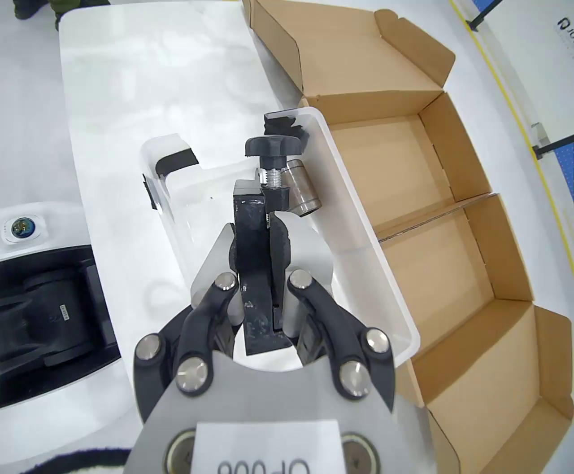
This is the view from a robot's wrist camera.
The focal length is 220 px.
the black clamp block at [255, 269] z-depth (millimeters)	121
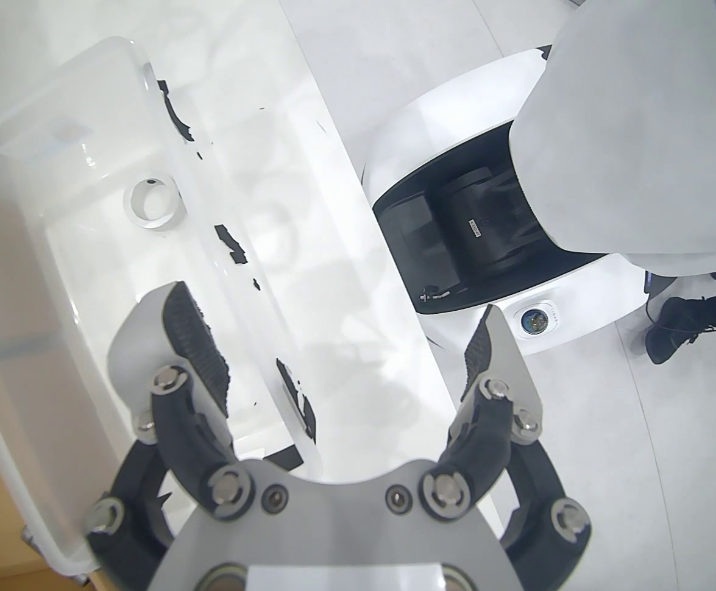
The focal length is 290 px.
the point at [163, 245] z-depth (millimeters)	246
